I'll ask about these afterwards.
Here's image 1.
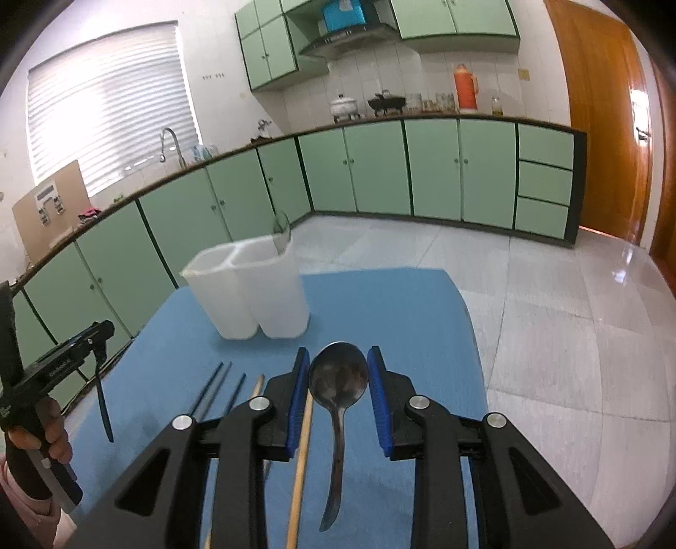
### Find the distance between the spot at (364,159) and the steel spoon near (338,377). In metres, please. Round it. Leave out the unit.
1.89

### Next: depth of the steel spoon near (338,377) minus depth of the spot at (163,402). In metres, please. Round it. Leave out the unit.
-0.16

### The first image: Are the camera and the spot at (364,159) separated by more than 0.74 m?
yep

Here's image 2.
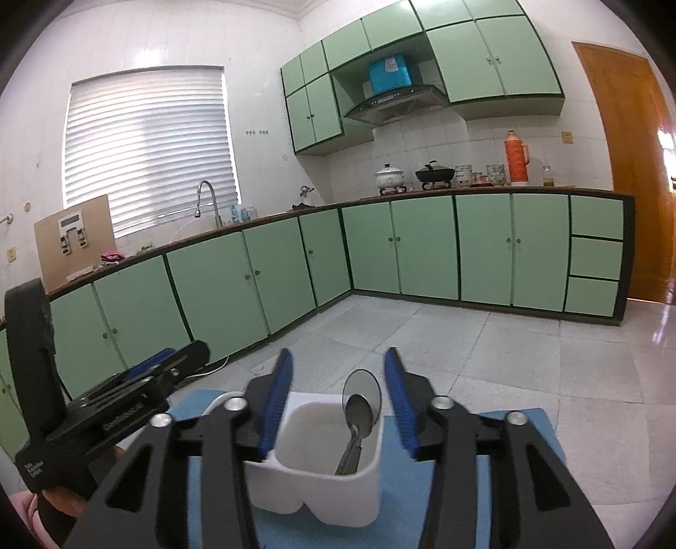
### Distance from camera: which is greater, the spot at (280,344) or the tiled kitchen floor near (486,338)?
spot at (280,344)

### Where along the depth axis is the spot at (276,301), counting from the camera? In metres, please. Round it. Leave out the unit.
1.66

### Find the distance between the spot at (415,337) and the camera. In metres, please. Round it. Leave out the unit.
1.42

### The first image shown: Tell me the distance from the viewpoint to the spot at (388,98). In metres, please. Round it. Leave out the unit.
1.48

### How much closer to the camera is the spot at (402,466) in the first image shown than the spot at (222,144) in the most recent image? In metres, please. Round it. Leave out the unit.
1.57

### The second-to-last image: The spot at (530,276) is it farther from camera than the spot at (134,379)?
yep

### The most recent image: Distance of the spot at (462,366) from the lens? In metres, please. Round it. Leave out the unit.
1.08

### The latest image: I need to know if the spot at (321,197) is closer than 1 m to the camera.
nope

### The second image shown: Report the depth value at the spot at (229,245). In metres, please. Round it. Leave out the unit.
1.38

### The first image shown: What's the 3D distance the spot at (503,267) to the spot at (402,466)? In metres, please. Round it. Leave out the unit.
1.33

